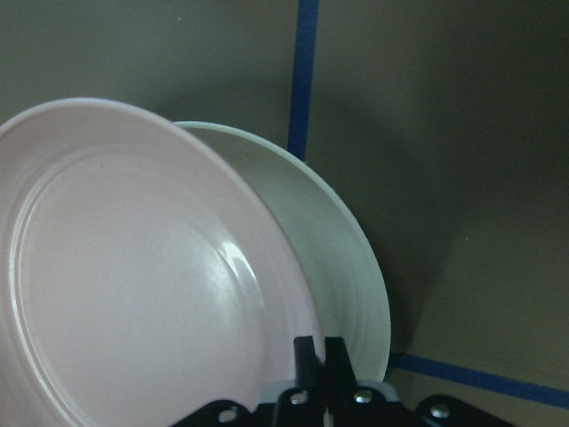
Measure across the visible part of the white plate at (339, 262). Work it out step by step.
Physical span ≈ 12.2 cm
Edge pixels: (236, 129), (388, 345)
Span in pixels = √((388 - 236)² + (345 - 129)²) = 264 px
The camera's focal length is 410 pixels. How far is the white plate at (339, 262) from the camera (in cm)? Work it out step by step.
Distance = focal length · physical span / span in pixels = 410 · 12.2 / 264 = 18.9 cm
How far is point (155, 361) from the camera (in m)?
0.194
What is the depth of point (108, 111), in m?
0.162
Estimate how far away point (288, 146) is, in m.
0.214
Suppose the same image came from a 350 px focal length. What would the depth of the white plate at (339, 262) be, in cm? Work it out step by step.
Distance = focal length · physical span / span in pixels = 350 · 12.2 / 264 = 16.2 cm
